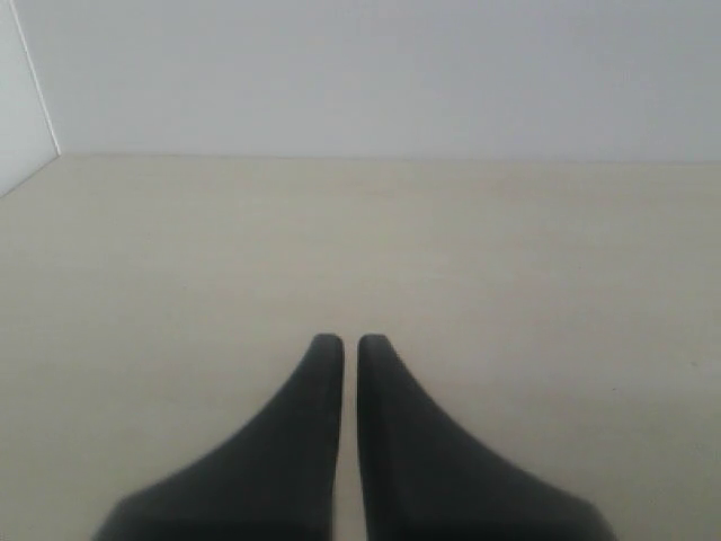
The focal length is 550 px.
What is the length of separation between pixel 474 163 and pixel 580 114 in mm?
130

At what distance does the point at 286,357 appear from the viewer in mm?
400

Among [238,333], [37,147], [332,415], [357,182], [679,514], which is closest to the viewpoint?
[332,415]

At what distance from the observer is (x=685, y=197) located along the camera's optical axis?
1.920 ft

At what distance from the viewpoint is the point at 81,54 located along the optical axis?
0.665 meters

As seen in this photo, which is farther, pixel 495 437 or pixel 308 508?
pixel 495 437

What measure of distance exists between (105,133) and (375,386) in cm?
73.0

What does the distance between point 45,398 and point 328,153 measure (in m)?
0.431

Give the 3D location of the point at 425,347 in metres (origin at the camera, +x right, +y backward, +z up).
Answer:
(0.049, -0.404, -0.074)

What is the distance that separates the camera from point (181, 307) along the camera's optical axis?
45.6cm

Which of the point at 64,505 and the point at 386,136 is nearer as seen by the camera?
the point at 64,505

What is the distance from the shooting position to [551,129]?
65.9 centimetres

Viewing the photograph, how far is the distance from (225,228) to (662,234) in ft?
1.387

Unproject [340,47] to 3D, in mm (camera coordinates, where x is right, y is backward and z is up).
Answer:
(-20, -630, 223)

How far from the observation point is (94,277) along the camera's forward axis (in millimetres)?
496

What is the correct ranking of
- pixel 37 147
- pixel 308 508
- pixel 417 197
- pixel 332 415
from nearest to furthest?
pixel 308 508 < pixel 332 415 < pixel 417 197 < pixel 37 147

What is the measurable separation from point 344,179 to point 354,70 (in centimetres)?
12.6

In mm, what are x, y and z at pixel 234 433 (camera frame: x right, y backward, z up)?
(-77, -346, -116)

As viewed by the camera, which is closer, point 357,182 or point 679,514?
point 679,514

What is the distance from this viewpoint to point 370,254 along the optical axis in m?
0.514

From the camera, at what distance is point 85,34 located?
0.650 metres

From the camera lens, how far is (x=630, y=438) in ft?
1.085

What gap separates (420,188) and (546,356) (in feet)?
0.927
